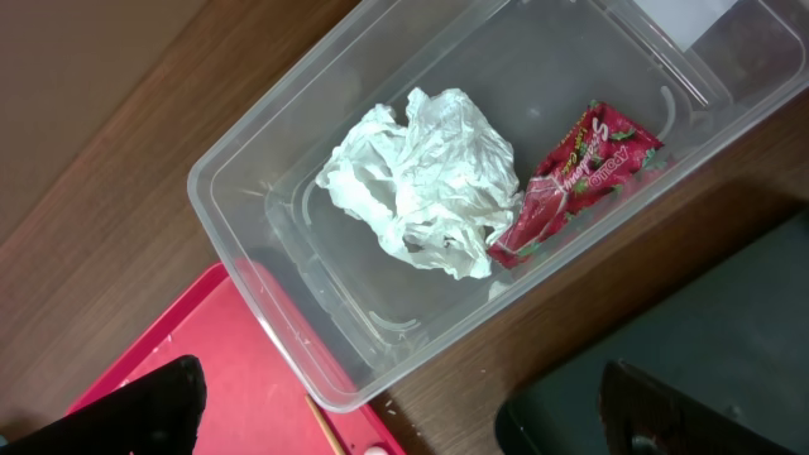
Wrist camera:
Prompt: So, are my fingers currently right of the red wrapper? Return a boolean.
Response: false

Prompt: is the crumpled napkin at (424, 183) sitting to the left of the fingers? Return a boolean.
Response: false

